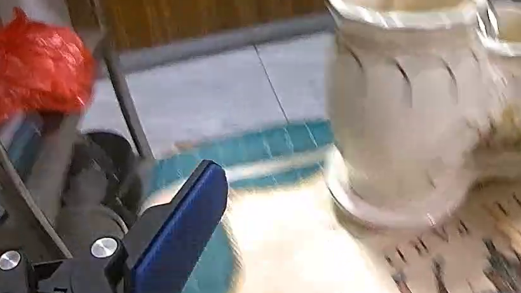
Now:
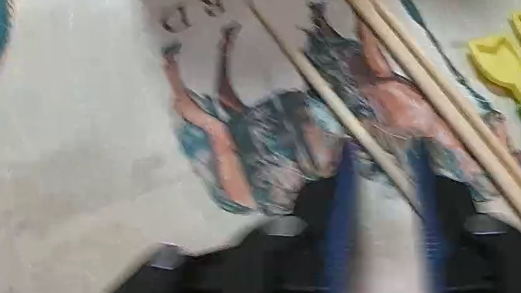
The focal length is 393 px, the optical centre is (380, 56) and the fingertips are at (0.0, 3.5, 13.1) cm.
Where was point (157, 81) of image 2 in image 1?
out of view
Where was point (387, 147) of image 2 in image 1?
out of view
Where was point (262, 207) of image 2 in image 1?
out of view
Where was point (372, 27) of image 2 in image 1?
out of view
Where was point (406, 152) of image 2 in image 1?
out of view
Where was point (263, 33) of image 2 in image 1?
[461, 262]
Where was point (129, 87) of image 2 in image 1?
out of view
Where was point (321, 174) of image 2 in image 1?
out of view
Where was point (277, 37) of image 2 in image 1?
[471, 263]
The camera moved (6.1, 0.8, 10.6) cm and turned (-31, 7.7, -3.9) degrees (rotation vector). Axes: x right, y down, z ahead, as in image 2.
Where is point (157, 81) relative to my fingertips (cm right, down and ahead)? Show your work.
In image 1: out of view, so can't triangulate
Estimated depth ≈ 13.6 cm
Right of the camera ≈ -8.8 cm
Down from the camera ≈ 0.9 cm
From the fingertips = (right, down, depth) - fingertips = (-8.8, 0.9, 13.6) - (0.0, 3.5, 13.1) = (-8.8, -2.6, 0.5) cm
Between the fingers? no
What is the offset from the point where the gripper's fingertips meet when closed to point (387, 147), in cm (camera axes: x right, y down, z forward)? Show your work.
In image 1: out of view, so can't triangulate
Estimated depth ≈ 13.6 cm
Right of the camera = (x - centre x) × depth / focal length = (387 - 380) × 13.6 / 393 = 0.2 cm
Down from the camera = (y - centre y) × depth / focal length = (147 - 56) × 13.6 / 393 = 3.1 cm
From the fingertips = (right, down, depth) - fingertips = (0.2, 3.1, 13.6) - (0.0, 3.5, 13.1) = (0.2, -0.4, 0.5) cm
Between the fingers? maybe
